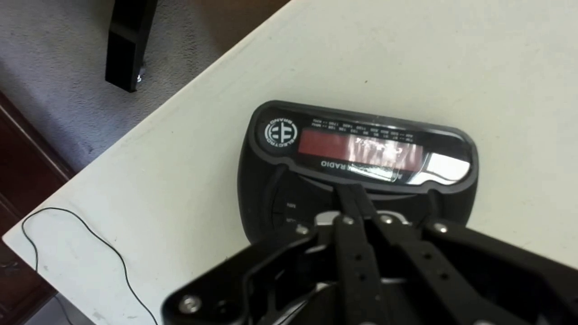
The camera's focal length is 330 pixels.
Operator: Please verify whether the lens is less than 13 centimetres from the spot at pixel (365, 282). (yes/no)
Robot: yes
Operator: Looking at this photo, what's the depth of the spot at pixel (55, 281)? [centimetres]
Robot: 31.8
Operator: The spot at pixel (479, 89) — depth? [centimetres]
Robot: 19.4
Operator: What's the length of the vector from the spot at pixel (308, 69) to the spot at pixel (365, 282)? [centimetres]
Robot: 14.5
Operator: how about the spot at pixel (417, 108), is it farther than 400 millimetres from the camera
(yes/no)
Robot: no
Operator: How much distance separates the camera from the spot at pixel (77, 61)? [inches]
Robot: 36.3
